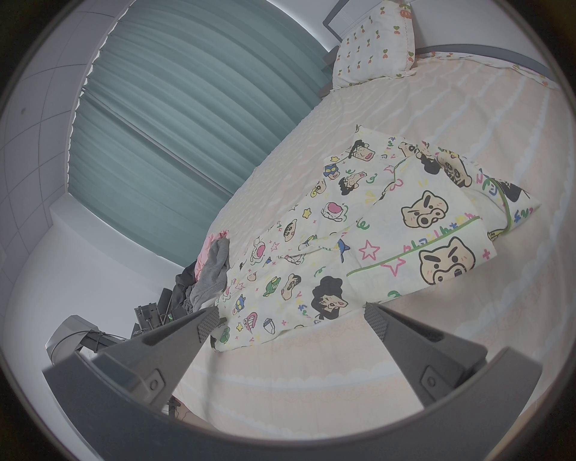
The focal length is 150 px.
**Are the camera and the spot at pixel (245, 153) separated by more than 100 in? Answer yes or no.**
No.

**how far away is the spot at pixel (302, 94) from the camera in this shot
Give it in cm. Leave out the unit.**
112.2

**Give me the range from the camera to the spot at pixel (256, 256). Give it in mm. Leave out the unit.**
388

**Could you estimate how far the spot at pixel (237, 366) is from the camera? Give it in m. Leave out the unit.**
0.245

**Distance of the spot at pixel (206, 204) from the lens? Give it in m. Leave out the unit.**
1.666

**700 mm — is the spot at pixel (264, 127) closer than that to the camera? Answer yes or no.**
No.

